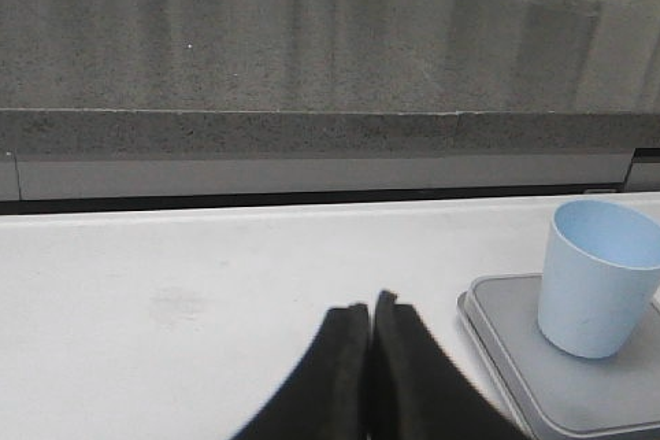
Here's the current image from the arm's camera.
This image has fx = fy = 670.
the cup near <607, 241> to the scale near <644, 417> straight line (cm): 11.2
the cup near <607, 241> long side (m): 0.102
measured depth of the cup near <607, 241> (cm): 45.2
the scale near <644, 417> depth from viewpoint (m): 0.402
